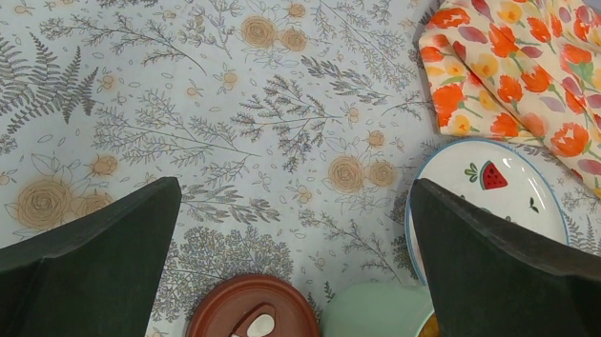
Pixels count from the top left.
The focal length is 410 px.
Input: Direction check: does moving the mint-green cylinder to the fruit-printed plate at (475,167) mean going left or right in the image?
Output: Right
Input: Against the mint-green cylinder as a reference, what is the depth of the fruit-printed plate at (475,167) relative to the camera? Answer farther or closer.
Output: Farther
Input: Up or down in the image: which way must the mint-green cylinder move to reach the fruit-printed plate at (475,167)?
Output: Up
